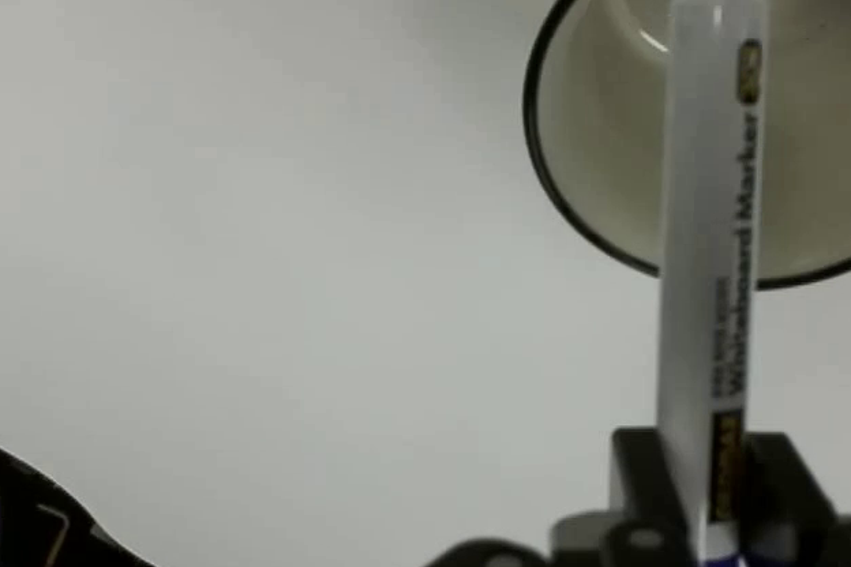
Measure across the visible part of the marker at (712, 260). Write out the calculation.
True size ≈ 1.4 cm
Endpoints: (662, 258), (756, 262)
Size in the image = √((756 − 662)² + (262 − 258)²) = 94 px
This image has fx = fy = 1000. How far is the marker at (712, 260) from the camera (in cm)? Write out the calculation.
Depth = focal length × true size ÷ size in the image = 1000 × 1.4 ÷ 94 = 14.9 cm
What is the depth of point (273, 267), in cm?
38.3
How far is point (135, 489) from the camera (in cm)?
52.2
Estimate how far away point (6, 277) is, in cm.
40.3
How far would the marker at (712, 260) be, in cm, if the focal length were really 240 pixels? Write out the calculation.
Depth = focal length × true size ÷ size in the image = 240 × 1.4 ÷ 94 = 3.6 cm
